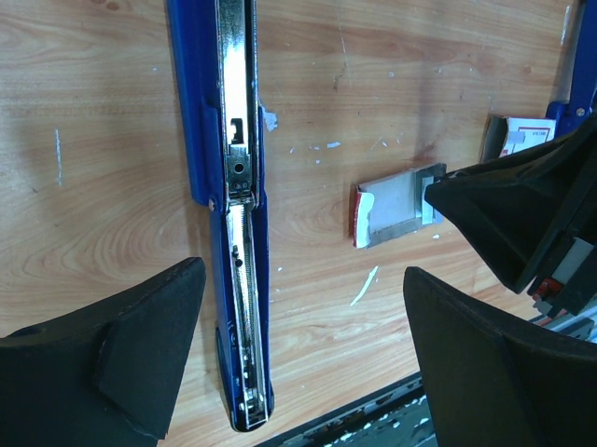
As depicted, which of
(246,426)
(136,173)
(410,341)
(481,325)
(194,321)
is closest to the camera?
(481,325)

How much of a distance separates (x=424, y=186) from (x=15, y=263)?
226mm

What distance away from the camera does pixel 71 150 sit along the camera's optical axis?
0.15 meters

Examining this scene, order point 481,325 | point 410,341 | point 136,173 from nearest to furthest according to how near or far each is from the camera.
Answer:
point 481,325, point 136,173, point 410,341

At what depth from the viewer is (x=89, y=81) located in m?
0.14

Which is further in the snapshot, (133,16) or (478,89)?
(478,89)

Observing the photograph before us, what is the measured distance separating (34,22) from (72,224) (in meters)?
0.08

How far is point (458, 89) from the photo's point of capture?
0.24m

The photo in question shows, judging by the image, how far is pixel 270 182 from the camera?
0.645ft

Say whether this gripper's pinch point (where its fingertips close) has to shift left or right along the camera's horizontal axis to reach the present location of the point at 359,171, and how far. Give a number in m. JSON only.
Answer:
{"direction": "right", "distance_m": 0.035}

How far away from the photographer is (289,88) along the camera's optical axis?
0.603 ft

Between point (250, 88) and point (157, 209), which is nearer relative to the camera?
point (250, 88)

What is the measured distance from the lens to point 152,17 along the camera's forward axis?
0.14 meters

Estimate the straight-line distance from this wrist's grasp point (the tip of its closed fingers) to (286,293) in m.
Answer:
0.08

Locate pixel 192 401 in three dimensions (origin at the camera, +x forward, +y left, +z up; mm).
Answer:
(220, 68, -106)

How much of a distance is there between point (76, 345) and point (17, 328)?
126 mm

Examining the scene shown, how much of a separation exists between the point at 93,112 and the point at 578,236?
201mm

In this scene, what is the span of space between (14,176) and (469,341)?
16.9 centimetres

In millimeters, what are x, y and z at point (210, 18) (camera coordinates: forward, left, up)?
(134, 35, 78)

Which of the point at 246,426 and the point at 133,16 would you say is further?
the point at 246,426

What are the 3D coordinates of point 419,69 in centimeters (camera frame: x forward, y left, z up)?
(22.0, -7.0, 9.6)

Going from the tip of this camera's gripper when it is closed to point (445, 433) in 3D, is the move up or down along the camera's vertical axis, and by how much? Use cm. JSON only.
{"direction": "down", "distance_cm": 4.1}

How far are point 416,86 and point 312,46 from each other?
0.252 feet

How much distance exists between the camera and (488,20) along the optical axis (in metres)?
0.23

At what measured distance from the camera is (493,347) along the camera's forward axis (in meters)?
0.08

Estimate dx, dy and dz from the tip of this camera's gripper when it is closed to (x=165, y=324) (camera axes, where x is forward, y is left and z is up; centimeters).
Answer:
(-3.9, 4.1, -1.1)

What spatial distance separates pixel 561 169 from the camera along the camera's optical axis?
0.473ft
